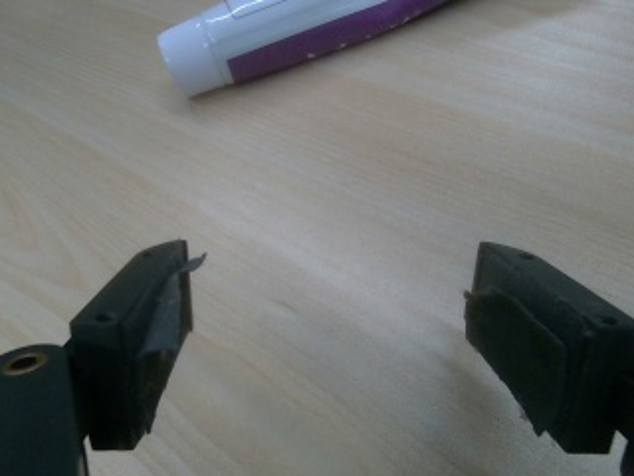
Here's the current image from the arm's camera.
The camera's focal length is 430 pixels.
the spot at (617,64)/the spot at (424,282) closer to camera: the spot at (424,282)
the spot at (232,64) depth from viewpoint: 17.3 cm
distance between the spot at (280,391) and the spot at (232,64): 12.7 cm
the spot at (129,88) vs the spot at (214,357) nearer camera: the spot at (214,357)
